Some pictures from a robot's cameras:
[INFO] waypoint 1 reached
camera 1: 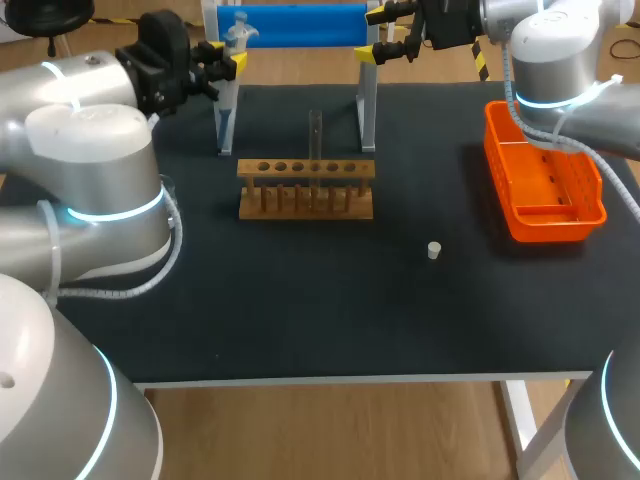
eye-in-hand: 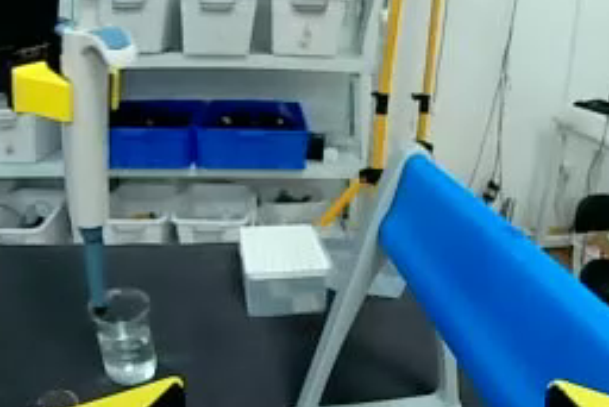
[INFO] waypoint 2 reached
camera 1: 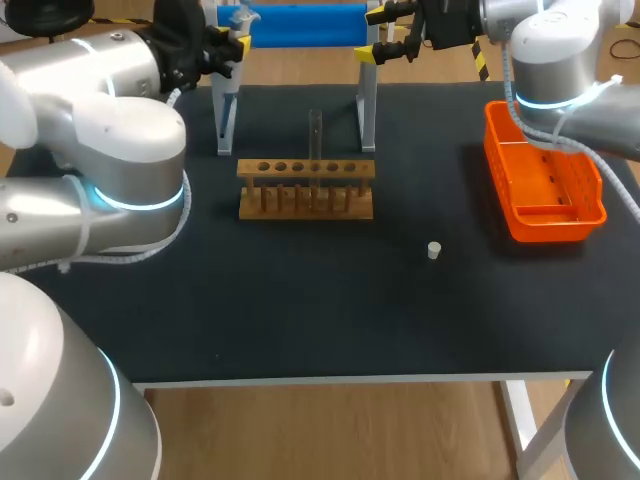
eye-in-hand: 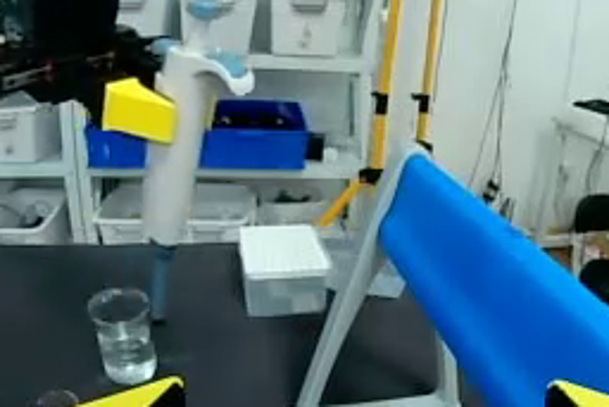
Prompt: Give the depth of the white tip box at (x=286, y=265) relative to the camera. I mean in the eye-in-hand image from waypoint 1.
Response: 60.1 centimeters

